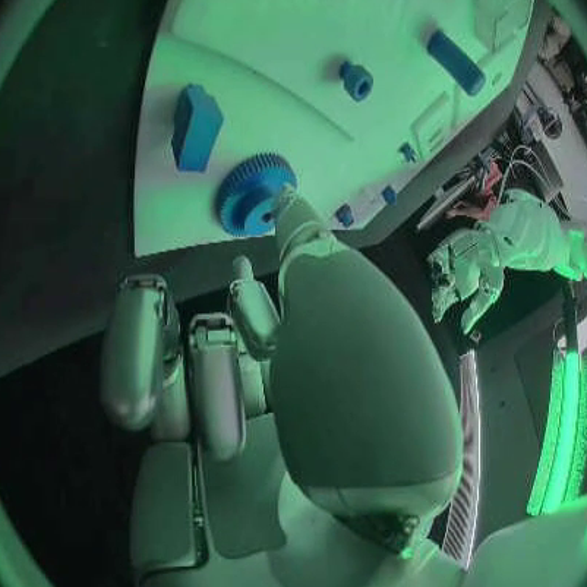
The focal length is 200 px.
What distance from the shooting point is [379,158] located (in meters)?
0.190

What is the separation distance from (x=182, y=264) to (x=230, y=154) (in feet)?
0.340

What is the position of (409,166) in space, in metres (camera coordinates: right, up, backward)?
(0.174, 0.155, -0.246)

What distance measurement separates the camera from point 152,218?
0.103m

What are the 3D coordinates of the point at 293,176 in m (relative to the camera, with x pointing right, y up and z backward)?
(0.000, 0.065, -0.128)

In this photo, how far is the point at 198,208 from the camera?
121mm

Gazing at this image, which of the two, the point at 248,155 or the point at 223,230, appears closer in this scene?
the point at 248,155

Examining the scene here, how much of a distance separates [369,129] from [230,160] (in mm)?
113

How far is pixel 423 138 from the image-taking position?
17.8cm

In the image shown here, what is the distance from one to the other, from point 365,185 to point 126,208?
244 mm

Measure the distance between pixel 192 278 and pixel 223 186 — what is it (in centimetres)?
11.0

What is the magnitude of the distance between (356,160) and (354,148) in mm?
19

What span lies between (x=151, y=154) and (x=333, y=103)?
0.099 metres

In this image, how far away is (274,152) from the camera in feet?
0.381

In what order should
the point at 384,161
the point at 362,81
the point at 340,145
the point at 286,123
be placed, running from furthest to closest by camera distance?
1. the point at 384,161
2. the point at 340,145
3. the point at 286,123
4. the point at 362,81

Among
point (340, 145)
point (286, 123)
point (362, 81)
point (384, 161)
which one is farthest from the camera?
point (384, 161)

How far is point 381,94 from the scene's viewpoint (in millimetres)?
102

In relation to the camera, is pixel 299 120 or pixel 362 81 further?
pixel 299 120

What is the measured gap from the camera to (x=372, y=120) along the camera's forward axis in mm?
125

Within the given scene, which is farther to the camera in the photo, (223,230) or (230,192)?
(223,230)

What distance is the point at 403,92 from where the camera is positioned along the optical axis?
0.355 ft

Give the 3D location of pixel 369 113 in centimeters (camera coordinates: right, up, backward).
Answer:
(5.5, 10.5, -11.5)

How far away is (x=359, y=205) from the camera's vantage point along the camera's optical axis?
275 mm
